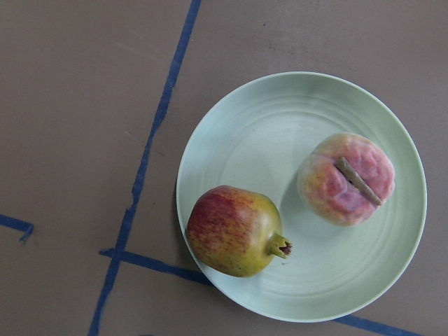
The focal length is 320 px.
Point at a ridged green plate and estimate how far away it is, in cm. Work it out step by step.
Location: (250, 143)
Edge pixels: (301, 72), (301, 321)
Apparent span = 321 - 72 = 249 px
Physical span ≈ 22.6 cm
Depth = focal length * physical span / apparent span = 320 * 22.6 / 249 = 29.0 cm
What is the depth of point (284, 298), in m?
0.297
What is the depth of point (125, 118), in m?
0.332
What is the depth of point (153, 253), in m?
0.319
